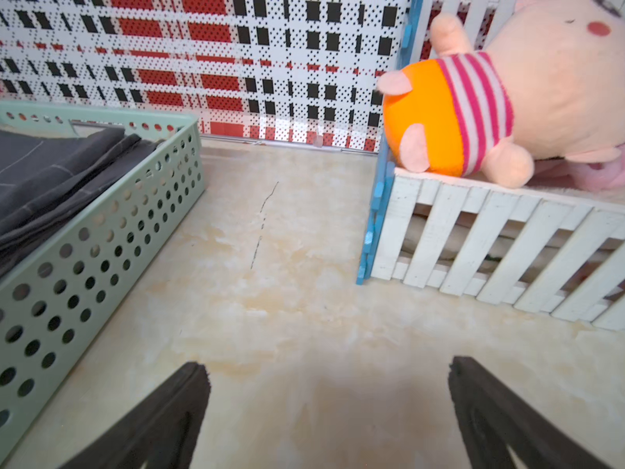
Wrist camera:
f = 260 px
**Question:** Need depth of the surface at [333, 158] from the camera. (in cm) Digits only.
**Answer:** 43.4

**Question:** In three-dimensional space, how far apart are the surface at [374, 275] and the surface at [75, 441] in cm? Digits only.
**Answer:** 22.7

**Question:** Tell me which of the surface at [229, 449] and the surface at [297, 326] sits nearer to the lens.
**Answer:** surface at [229, 449]

